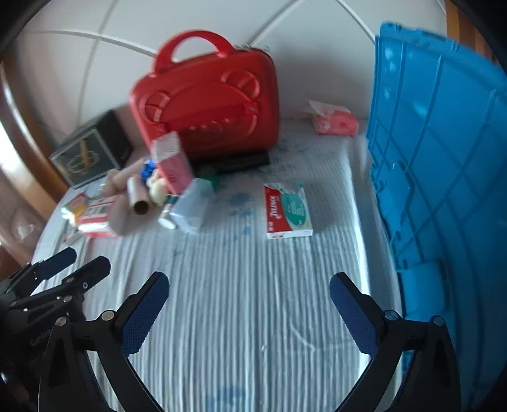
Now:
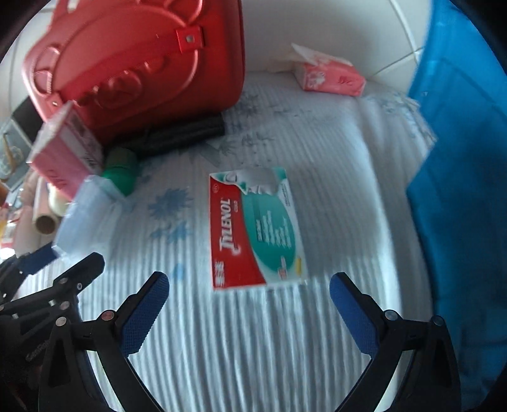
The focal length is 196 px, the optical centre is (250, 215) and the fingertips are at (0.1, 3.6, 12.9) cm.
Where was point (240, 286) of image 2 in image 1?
[281, 231]
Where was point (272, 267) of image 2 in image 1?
[295, 223]
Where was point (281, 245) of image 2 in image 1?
[299, 215]
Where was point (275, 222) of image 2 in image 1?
[296, 205]
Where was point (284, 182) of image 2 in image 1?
[301, 188]
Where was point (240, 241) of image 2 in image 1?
[280, 213]
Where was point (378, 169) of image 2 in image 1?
[358, 182]
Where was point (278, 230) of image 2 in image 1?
[298, 208]
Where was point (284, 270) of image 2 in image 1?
[300, 225]
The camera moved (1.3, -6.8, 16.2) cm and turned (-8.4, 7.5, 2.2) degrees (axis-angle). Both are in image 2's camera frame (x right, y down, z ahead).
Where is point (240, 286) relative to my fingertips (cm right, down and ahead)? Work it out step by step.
Same point in image 1: (281, 231)
Lens distortion: small
Without the rotation = (281, 231) rotated by (8.4, -7.5, -2.2) degrees = (255, 201)
Shift in y = 201 − 286 = -85 px
Pixels from centre = 201 − 215 = -14 px
Depth = (focal length × move down − pixels from centre × move ahead) / shift = (196 × (-6.8) − (-14) × 16.2) / (-85) = (-1332.8 − (-226.8)) / (-85) = -1106 / (-85) = 13.0 cm
Right of the camera ≈ -0.7 cm
Down from the camera ≈ 4.9 cm
Offset = (right, down, depth) − fingertips = (-0.7, 4.9, 13.0) − (0.1, 3.6, 12.9) = (-0.8, 1.3, 0.1) cm
Between the fingers? maybe
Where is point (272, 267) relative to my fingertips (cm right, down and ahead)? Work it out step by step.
Same point in image 1: (295, 223)
Lens distortion: small
Without the rotation = (295, 223) rotated by (8.4, -7.5, -2.2) degrees = (268, 193)
Shift in y = 193 − 267 = -74 px
Pixels from centre = 193 − 215 = -22 px
Depth = (focal length × move down − pixels from centre × move ahead) / shift = (196 × (-6.8) − (-22) × 16.2) / (-74) = (-1332.8 − (-356.4)) / (-74) = -976.4 / (-74) = 13.2 cm
Right of the camera = (x − centre x) × depth / focal length = (272 − 250) × 13.2 / 196 = 1.5 cm
Down from the camera = (y − centre y) × depth / focal length = (267 − 215) × 13.2 / 196 = 3.5 cm
Offset = (right, down, depth) − fingertips = (1.5, 3.5, 13.2) − (0.1, 3.6, 12.9) = (1.4, -0.1, 0.3) cm
Between the fingers? yes
